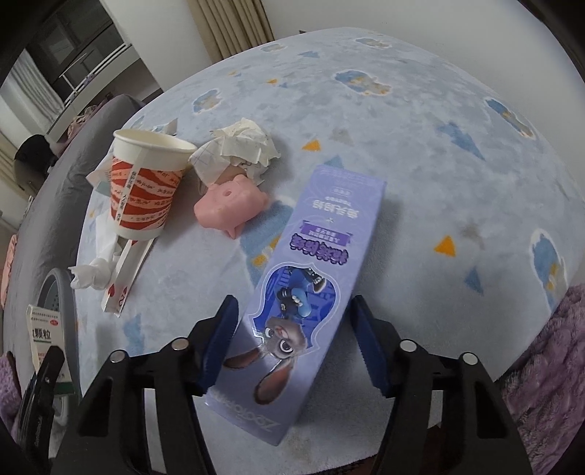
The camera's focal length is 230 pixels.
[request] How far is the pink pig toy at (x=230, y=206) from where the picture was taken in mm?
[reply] 139 millimeters
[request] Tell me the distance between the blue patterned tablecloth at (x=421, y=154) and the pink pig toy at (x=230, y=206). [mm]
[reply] 156 millimeters
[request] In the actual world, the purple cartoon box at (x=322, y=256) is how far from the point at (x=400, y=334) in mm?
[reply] 64 millimeters
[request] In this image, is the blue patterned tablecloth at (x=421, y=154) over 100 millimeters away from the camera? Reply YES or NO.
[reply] YES
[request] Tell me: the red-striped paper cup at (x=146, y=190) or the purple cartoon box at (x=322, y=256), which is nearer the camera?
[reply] the purple cartoon box
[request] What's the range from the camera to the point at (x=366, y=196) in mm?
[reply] 116 millimeters
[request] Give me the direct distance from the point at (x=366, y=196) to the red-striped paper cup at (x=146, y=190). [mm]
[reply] 146 millimeters
